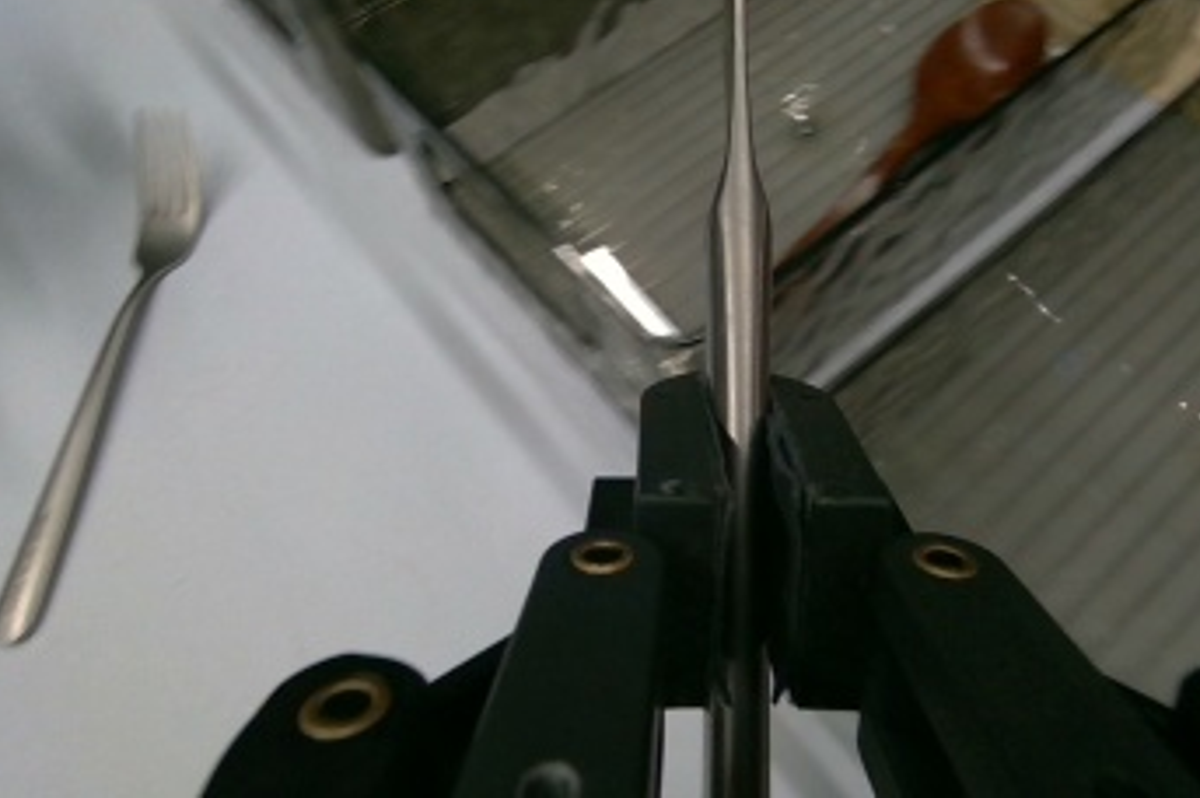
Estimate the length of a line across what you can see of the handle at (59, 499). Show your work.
Physical span ≈ 12.7 cm
Edges: (7, 645), (139, 280)
Apparent span = √((139 - 7)² + (645 - 280)²) = 388 px
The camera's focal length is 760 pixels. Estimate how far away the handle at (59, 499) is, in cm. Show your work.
Depth = focal length · physical span / apparent span = 760 · 12.7 / 388 = 24.9 cm
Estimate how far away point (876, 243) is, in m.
0.199
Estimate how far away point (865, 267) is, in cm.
20.7
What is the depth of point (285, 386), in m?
0.255
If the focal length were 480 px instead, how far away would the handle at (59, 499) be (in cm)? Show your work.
Depth = focal length · physical span / apparent span = 480 · 12.7 / 388 = 15.7 cm
